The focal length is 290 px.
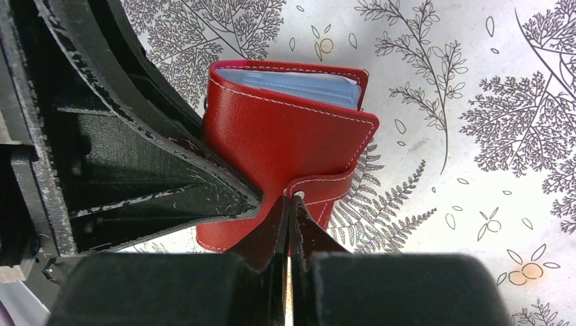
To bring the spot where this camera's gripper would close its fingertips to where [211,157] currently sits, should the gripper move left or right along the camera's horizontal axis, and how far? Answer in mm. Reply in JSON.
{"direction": "left", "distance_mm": 33}

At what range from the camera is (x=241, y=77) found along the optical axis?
0.394ft

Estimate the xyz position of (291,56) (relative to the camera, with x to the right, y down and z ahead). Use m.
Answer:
(0.001, -0.062, 0.165)

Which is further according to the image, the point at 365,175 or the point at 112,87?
the point at 365,175

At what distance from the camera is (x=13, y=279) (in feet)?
0.310

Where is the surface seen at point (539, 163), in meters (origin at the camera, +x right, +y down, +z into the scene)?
(0.122, -0.001, 0.142)

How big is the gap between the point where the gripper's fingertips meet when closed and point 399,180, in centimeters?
6.4

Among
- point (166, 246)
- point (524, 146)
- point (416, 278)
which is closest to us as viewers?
point (416, 278)

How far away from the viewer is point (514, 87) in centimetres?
13.7

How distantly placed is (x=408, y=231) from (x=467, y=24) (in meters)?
0.111

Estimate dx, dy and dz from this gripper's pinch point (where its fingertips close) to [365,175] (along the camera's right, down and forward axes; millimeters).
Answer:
(44, -13, 20)

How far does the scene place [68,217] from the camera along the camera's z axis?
0.322 ft

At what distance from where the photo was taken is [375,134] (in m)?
0.162

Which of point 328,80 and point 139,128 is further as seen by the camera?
point 328,80

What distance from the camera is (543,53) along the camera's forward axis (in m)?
0.131

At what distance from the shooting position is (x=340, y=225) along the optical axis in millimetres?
182

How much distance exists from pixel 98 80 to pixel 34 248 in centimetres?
6.7

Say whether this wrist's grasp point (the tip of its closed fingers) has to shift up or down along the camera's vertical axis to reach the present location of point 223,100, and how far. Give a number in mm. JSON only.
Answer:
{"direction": "up", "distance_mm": 44}

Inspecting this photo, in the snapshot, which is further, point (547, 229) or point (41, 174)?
point (547, 229)

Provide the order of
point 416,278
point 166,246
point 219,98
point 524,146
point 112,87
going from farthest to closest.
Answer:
point 166,246
point 524,146
point 219,98
point 112,87
point 416,278

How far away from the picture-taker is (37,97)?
74 millimetres

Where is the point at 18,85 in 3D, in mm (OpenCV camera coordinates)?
(-66, -20, 71)

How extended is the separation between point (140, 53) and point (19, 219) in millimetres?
72

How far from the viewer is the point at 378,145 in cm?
16.3

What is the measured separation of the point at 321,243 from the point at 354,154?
2.62 inches

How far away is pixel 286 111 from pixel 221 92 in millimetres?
27

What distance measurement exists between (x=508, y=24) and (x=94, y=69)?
0.165 meters
